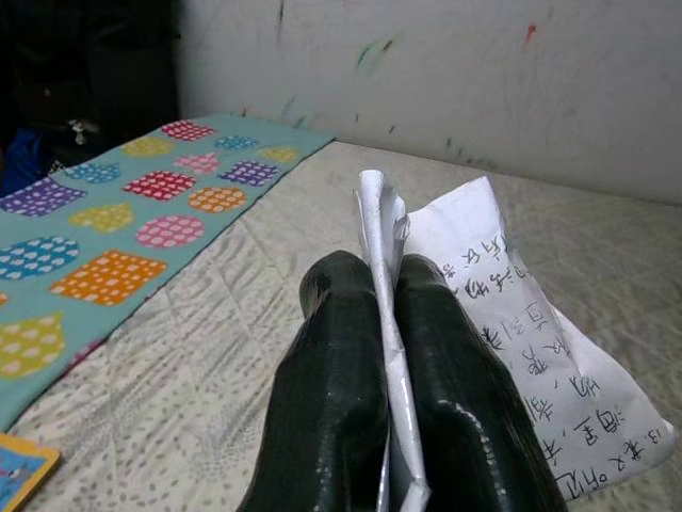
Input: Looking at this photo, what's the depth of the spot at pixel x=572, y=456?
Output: approximately 4.1in
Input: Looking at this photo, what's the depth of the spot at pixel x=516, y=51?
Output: approximately 46.3in
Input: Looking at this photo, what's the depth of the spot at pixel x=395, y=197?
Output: approximately 3.9in
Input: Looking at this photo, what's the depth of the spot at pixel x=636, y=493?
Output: approximately 19.0in
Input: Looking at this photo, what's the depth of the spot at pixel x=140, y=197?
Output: approximately 37.8in
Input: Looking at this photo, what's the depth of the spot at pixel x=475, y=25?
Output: approximately 46.4in
